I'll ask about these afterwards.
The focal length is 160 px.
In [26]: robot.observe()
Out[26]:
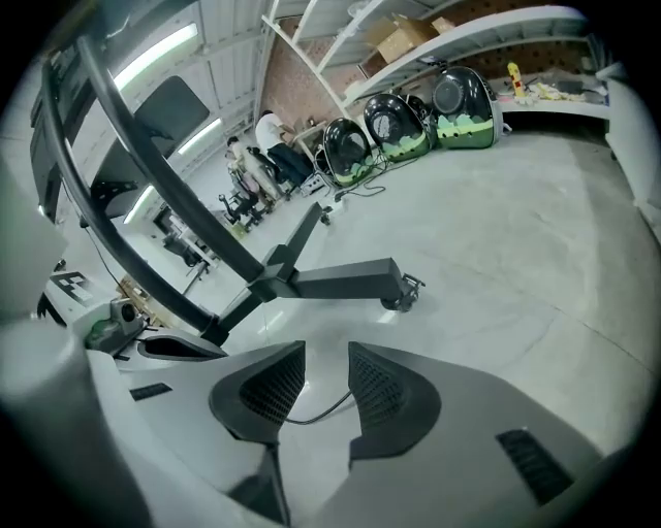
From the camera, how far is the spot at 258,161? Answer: 2.32 metres
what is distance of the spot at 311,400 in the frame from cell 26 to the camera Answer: 0.21 metres
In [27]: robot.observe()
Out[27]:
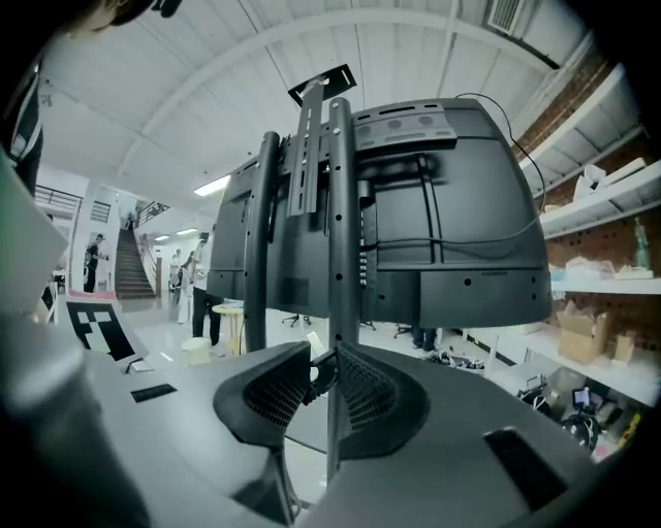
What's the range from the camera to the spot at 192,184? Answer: 2.32 metres
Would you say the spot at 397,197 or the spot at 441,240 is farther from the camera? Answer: the spot at 397,197
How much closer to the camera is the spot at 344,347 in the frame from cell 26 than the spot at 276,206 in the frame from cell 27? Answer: 0.18 metres
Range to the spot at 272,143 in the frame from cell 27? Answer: 0.36 metres
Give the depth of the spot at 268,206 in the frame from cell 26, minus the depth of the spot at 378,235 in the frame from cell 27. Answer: 2.65 metres
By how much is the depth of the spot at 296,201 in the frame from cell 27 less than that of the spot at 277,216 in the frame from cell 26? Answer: 1.62 metres
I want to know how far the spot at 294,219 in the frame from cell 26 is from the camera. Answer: 1.22 metres
